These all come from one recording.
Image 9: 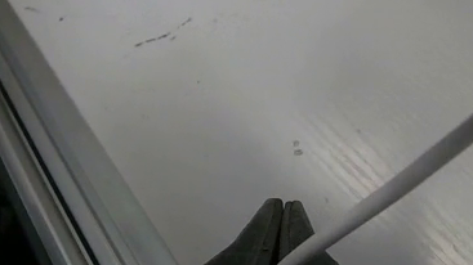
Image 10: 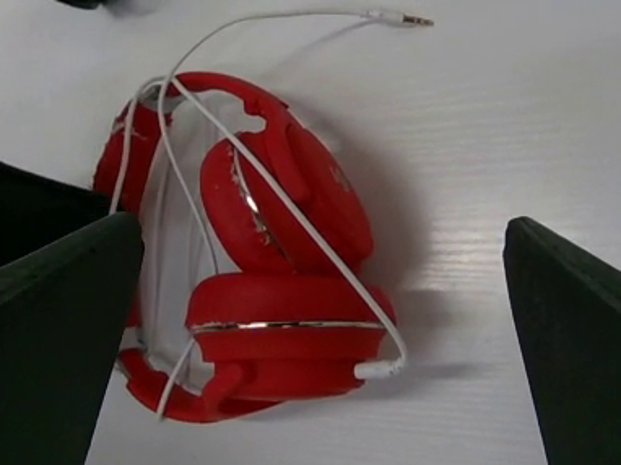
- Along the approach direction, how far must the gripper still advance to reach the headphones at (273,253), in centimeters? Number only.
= 5.5
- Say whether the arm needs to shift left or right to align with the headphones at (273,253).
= left
